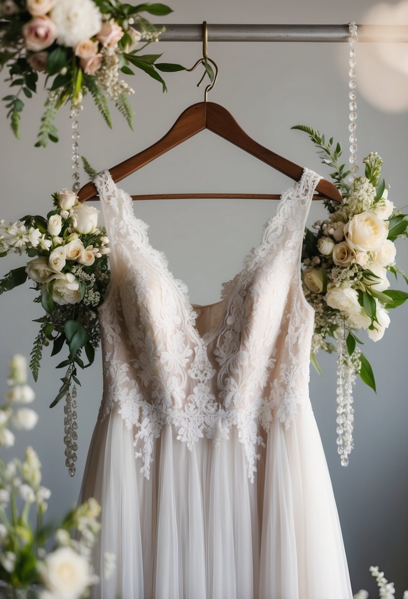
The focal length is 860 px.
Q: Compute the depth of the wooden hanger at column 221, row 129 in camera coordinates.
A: 1.44 m.
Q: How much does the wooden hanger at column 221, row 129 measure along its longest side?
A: 0.43 m.
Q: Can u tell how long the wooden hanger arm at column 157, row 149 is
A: 0.25 m.
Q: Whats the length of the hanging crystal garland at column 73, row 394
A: 0.65 m.
